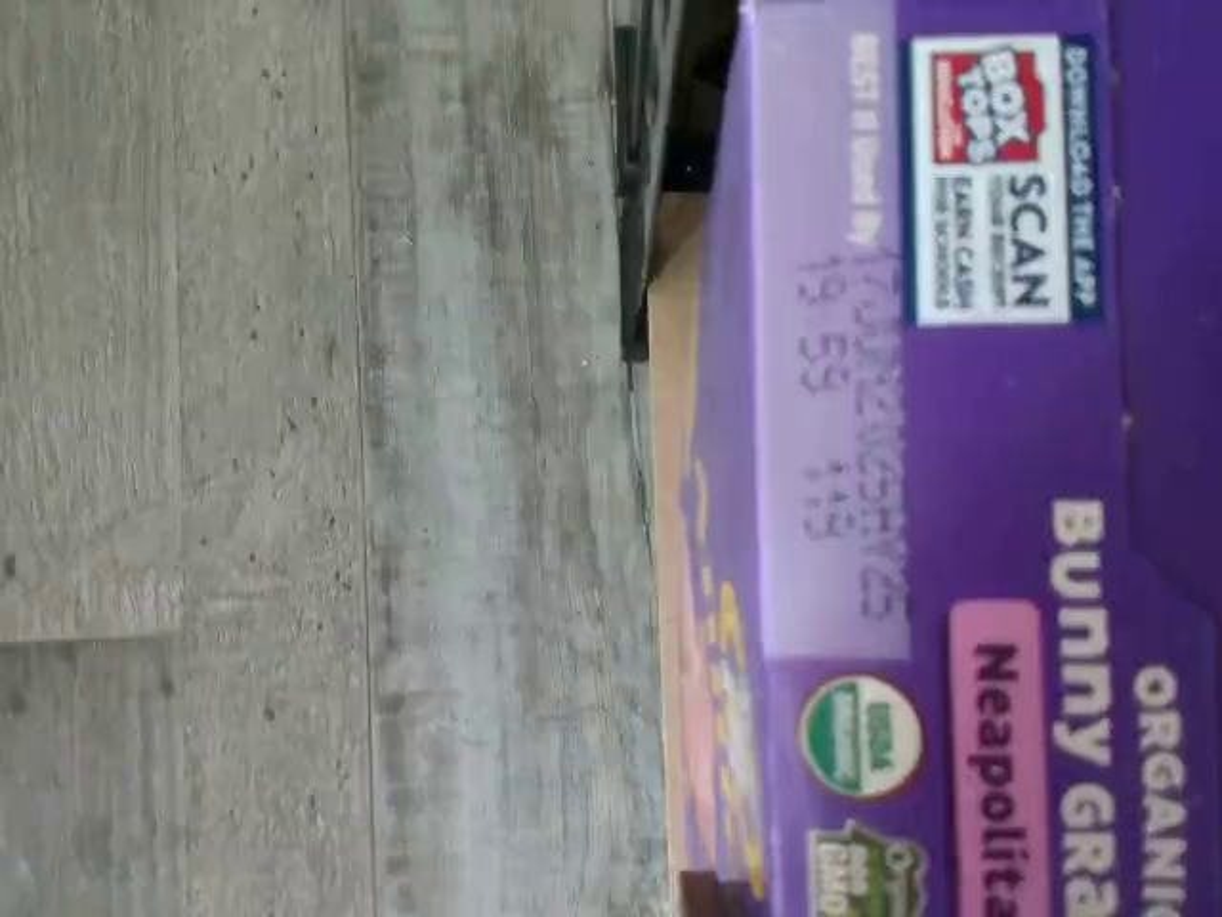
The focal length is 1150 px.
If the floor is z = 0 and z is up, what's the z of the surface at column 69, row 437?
0.0 inches

